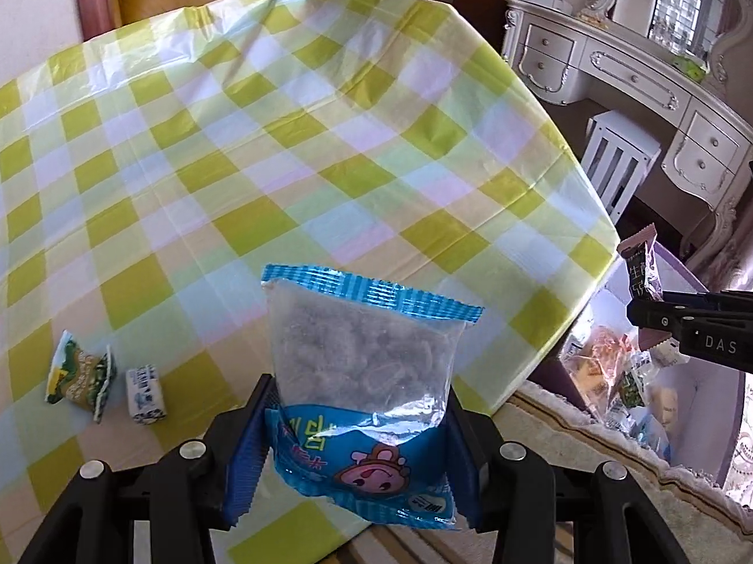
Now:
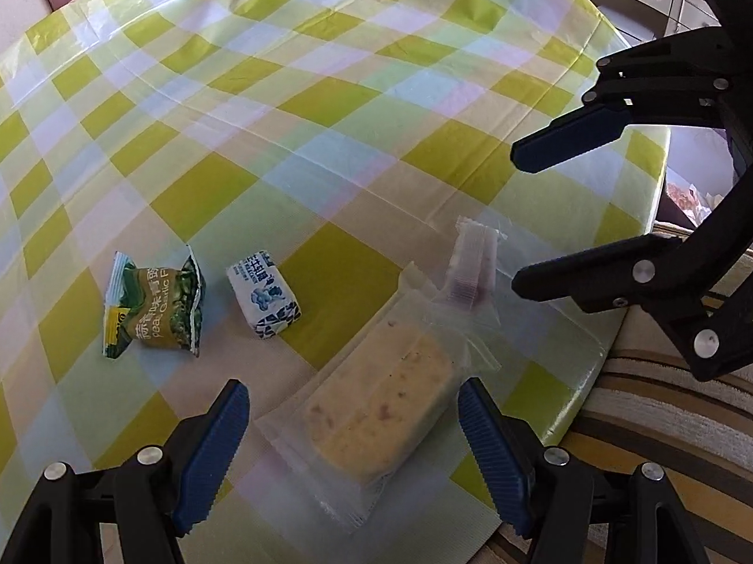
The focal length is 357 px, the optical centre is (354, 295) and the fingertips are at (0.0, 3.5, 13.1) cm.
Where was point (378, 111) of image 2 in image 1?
[286, 245]
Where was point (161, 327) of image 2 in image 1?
[80, 398]
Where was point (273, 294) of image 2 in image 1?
[147, 400]
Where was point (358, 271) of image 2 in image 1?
[210, 396]
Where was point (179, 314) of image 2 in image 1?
[91, 394]
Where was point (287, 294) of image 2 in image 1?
[156, 401]
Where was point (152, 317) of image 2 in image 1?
[76, 388]
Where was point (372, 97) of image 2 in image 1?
[288, 229]
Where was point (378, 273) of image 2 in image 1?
[222, 402]
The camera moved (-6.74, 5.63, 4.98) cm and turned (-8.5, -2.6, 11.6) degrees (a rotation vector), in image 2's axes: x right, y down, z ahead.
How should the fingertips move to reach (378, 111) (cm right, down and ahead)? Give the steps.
Same point in image 1: (286, 245)
Lens distortion: too large to triangulate
Depth by eye ≈ 21.4 cm
Right of the camera ≈ 1.6 cm
Down from the camera ≈ -12.3 cm
Offset = (right, down, depth) - fingertips = (1.6, -12.3, 21.4) - (0.0, 3.5, 13.1) = (1.6, -15.8, 8.3) cm
Would the fingertips close on that exact spot? no
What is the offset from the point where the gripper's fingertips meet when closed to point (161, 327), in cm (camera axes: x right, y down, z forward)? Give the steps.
Same point in image 1: (80, 398)
Lens distortion: too large to triangulate
Depth by eye ≈ 13.0 cm
Right of the camera ≈ -7.9 cm
Down from the camera ≈ 1.3 cm
Offset = (right, down, depth) - fingertips = (-7.9, 1.3, 13.0) - (0.0, 3.5, 13.1) = (-7.9, -2.2, -0.1) cm
Would the fingertips close on that exact spot? no
